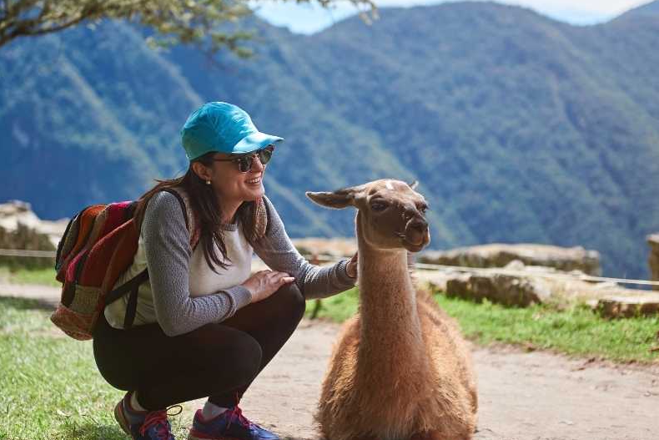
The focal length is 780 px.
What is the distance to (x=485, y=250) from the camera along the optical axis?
39.3ft

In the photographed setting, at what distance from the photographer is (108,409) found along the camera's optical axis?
4.27 metres

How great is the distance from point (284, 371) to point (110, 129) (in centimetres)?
5984

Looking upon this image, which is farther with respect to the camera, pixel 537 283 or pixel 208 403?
pixel 537 283

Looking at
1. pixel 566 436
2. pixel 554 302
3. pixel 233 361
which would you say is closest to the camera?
pixel 233 361

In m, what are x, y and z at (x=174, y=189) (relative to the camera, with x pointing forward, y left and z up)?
(3.07, 0.61, 0.12)

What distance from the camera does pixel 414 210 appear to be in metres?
3.20

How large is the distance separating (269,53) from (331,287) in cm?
6602

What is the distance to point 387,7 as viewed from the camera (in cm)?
7665

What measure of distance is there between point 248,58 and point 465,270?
21.5ft

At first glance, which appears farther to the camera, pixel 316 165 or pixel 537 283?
pixel 316 165

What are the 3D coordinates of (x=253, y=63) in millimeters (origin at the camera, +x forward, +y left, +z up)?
(67747, 6612, 13582)

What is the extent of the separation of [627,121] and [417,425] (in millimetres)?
64903

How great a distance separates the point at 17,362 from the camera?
218 inches

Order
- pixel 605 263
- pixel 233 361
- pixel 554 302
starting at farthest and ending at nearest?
pixel 605 263 → pixel 554 302 → pixel 233 361

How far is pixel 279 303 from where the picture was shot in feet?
11.3

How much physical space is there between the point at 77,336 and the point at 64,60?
210ft

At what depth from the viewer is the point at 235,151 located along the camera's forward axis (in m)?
3.07

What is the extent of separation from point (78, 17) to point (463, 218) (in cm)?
5475

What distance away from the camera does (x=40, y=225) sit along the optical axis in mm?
15154

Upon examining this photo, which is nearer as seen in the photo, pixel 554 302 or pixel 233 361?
pixel 233 361

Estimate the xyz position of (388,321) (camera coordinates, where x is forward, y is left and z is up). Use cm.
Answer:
(342, -26, -44)

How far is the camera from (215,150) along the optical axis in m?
3.09
